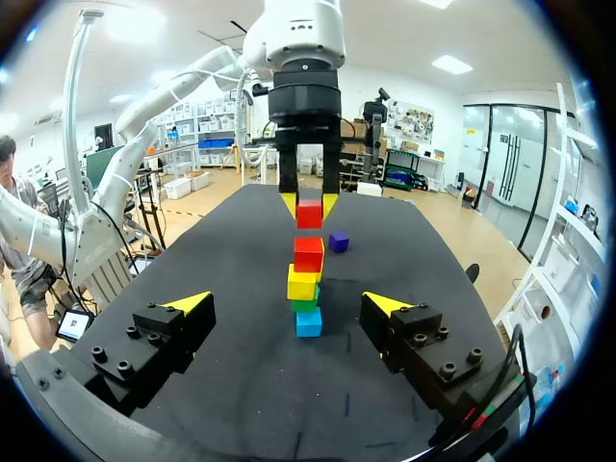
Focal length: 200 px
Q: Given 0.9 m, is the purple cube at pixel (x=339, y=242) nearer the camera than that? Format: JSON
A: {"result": true}
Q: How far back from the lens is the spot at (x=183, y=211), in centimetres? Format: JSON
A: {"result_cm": 243.2}
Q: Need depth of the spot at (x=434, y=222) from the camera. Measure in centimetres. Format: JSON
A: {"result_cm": 241.6}
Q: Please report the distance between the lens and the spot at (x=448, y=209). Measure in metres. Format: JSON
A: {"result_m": 2.952}
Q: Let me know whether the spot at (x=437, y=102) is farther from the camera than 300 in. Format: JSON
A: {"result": false}
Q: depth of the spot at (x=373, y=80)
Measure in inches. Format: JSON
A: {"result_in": 137.7}
